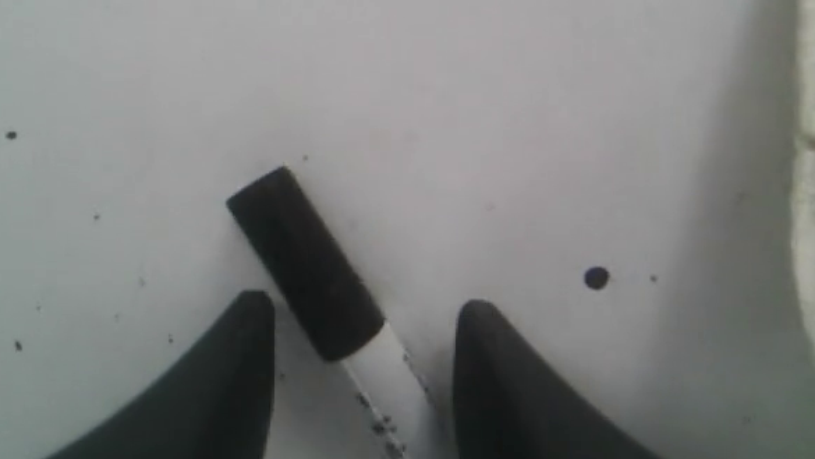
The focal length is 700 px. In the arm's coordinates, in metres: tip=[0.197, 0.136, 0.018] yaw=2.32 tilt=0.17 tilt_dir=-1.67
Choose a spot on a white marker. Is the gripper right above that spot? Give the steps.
White marker: pixel (383, 398)
Spot straight below the gripper: (365, 352)
Gap right in the image ≈ 0.002 m
Gap up in the image ≈ -0.008 m
Image right, in the arm's axes = (cos(yaw), sin(yaw)) = (cos(2.32), sin(2.32)) = (-0.681, 0.732)
Image up, in the arm's axes = (-sin(yaw), cos(yaw)) = (-0.732, -0.681)
Move = gap right * image right + gap up * image up = 0.002 * (-0.681, 0.732) + (-0.008) * (-0.732, -0.681) = (0.004, 0.007) m
Goal = tip + move = (0.197, 0.136) + (0.004, 0.007) = (0.201, 0.143) m
Length of the move = sqrt(0.004^2 + 0.007^2) = 0.008 m
Lined up (within 0.02 m)? 0.008 < 0.02, so yes
